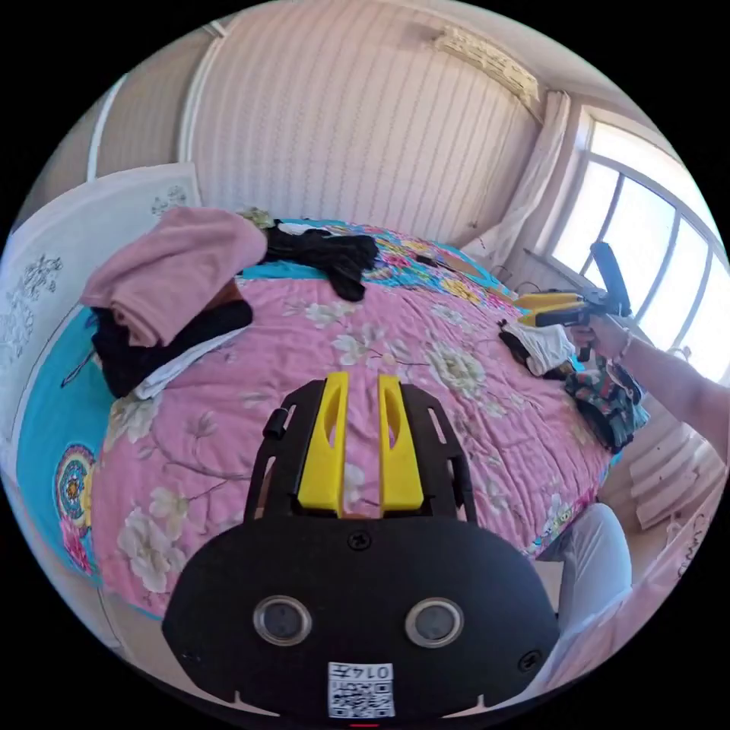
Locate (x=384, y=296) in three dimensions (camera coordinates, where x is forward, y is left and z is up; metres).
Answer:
(0.646, -0.049, 0.238)

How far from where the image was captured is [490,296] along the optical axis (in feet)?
3.290

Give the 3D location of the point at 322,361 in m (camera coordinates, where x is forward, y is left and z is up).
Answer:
(0.404, 0.089, 0.022)

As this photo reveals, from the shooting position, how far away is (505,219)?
1361 mm

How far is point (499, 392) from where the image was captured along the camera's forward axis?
47.6 centimetres

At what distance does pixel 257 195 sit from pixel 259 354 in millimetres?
1504

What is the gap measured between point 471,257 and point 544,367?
4.779 ft

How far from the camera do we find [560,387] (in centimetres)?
58.3

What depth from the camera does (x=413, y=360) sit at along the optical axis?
488 mm

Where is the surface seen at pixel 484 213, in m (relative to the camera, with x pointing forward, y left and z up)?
(1.442, -1.041, 1.434)

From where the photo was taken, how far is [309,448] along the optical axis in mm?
77

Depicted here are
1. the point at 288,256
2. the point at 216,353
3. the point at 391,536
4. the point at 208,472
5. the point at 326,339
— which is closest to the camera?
the point at 391,536

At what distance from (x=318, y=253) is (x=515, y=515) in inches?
36.56

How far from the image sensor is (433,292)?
790 mm

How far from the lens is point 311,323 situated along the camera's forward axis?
474 millimetres

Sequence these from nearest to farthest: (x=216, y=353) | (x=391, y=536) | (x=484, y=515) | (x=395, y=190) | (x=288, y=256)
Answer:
(x=391, y=536) < (x=484, y=515) < (x=216, y=353) < (x=288, y=256) < (x=395, y=190)

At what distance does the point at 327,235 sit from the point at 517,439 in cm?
118.3

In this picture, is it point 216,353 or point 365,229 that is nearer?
point 216,353

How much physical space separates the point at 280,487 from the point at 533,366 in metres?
0.776

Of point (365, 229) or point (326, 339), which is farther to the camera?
point (365, 229)

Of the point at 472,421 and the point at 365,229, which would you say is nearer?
the point at 472,421

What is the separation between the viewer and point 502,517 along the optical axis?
26.0 centimetres

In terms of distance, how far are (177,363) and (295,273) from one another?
484 mm
